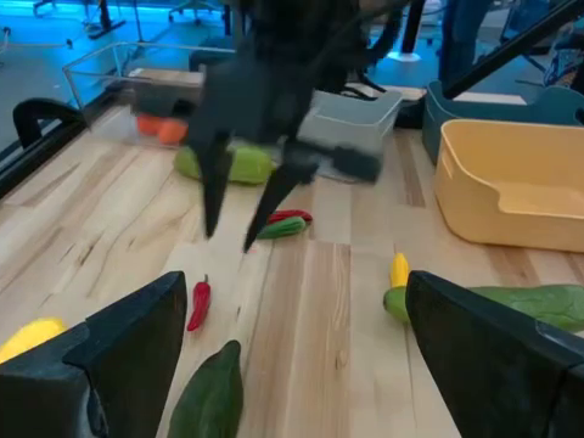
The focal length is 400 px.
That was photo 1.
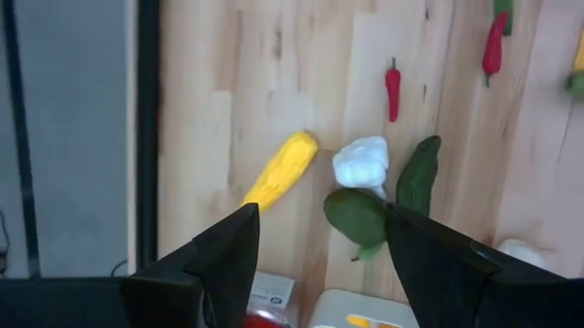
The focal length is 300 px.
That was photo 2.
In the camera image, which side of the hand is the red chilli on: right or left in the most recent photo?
right
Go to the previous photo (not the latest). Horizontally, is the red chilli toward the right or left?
left
